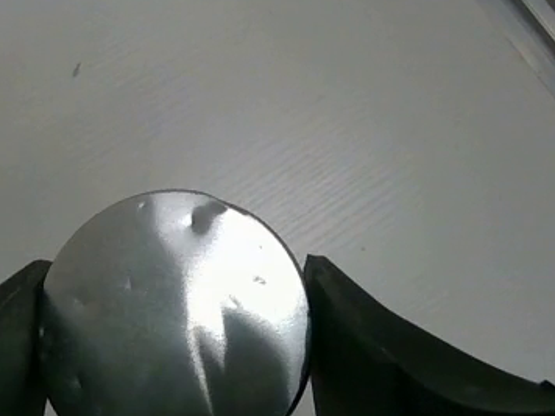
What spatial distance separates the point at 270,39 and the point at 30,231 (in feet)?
0.48

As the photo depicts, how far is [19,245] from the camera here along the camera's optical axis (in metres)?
0.27

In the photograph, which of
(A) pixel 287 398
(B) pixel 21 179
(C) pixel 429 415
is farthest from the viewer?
(B) pixel 21 179

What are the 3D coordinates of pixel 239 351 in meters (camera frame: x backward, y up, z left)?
(-0.115, -0.027, 0.007)

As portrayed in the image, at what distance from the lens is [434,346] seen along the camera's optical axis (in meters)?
0.09

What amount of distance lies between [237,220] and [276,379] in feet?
0.10

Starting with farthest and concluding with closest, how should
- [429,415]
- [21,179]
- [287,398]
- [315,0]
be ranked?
[315,0] > [21,179] > [287,398] > [429,415]

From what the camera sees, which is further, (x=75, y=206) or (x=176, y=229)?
(x=75, y=206)

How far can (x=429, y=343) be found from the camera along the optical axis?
95 millimetres

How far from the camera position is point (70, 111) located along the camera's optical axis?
0.28 metres

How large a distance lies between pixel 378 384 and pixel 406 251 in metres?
0.21

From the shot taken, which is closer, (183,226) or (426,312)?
(183,226)

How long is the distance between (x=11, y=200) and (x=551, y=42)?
0.27 m

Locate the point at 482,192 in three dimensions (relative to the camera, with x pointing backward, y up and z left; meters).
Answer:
(-0.295, 0.007, -0.094)

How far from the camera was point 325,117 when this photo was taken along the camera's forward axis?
11.70 inches

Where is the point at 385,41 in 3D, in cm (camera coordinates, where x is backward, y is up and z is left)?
(-30.9, 8.2, -5.3)

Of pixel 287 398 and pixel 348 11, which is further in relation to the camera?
pixel 348 11

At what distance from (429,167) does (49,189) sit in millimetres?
178

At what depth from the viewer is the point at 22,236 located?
270mm

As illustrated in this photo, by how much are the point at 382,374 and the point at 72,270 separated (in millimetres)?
66

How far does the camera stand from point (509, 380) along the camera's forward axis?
0.261ft

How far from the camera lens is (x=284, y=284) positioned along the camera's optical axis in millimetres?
121

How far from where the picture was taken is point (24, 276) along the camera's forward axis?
0.12 m
